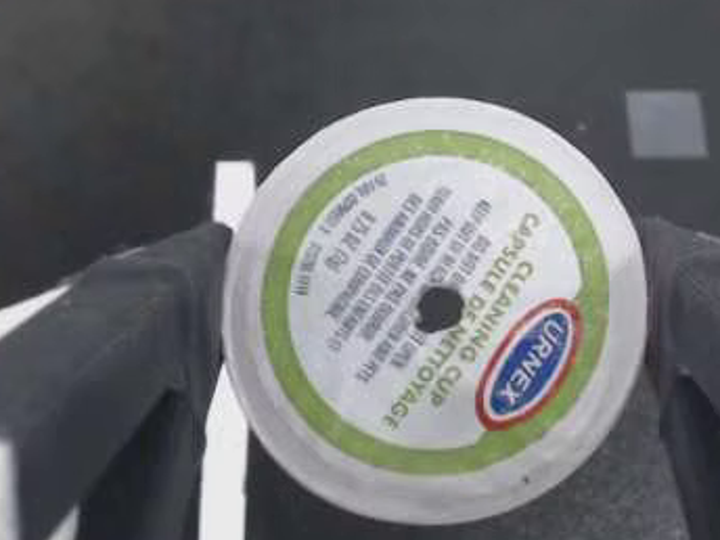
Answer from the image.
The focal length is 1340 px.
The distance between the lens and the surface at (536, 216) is 121mm.
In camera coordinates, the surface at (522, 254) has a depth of 120mm.
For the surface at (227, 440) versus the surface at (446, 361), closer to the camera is the surface at (446, 361).
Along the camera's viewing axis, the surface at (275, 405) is 123mm out.
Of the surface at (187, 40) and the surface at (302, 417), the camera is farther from the surface at (187, 40).
